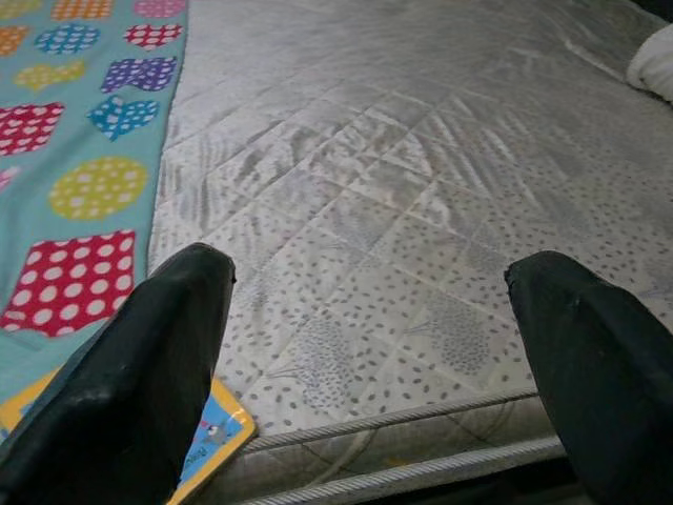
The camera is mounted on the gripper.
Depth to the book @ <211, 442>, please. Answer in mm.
It's about 404 millimeters away.

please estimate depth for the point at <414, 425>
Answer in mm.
Close to 438 millimeters.

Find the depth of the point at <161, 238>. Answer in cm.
Roughly 58.9 centimeters from the viewpoint.

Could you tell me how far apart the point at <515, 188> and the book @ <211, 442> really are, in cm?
I get 56.4 centimeters.

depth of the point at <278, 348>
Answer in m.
Somewhere near 0.486 meters.

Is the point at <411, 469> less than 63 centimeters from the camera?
yes

